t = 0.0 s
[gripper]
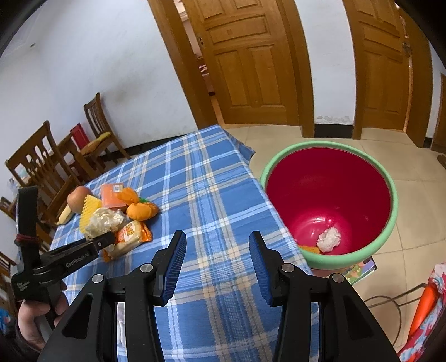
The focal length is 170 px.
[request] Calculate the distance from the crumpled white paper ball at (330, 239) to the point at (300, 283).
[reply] 0.386 m
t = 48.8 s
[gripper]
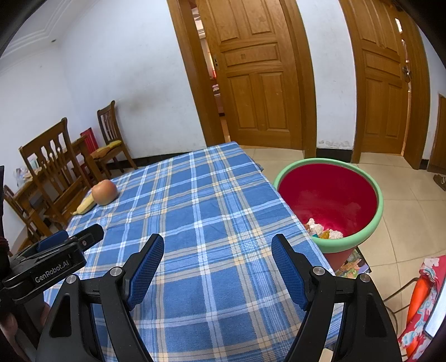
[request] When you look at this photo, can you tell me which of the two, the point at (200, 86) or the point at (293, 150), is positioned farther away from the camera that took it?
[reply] the point at (293, 150)
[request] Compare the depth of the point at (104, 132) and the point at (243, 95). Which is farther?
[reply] the point at (104, 132)
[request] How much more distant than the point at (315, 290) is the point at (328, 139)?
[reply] 1.087 m
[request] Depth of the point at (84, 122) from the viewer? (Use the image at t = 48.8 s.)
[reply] 1.760 m
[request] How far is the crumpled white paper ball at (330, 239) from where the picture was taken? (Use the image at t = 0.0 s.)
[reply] 0.354 m
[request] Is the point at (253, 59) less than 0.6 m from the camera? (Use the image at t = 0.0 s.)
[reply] no
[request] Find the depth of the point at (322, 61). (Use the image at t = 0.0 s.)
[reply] 0.739 m
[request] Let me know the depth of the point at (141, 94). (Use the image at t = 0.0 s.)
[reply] 1.283 m
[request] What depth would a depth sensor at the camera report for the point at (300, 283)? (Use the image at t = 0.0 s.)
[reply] 0.063 m
